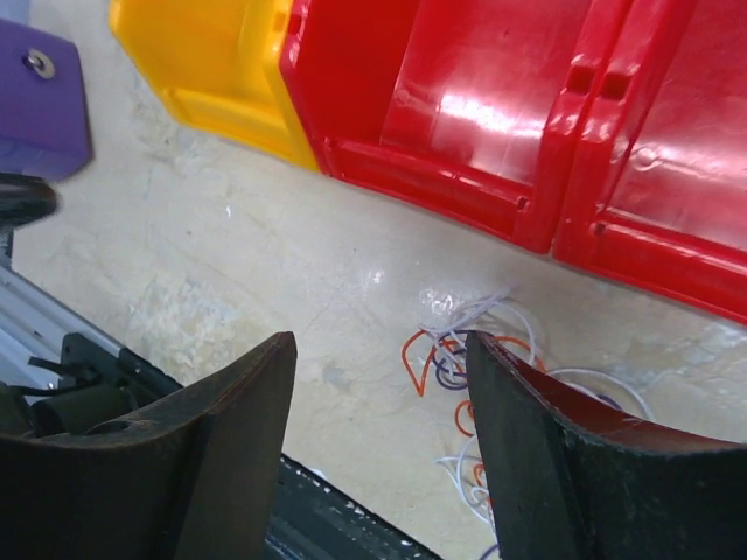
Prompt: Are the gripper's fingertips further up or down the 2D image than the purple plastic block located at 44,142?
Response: Down

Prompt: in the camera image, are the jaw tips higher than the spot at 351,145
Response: No

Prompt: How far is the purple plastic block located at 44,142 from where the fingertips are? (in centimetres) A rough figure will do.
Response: 35cm

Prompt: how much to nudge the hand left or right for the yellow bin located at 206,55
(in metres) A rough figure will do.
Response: 0.11m left

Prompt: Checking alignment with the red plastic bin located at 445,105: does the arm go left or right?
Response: Right

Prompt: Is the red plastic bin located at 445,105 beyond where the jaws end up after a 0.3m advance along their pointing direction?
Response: No

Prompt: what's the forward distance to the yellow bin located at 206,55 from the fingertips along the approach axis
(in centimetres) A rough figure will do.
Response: 20cm

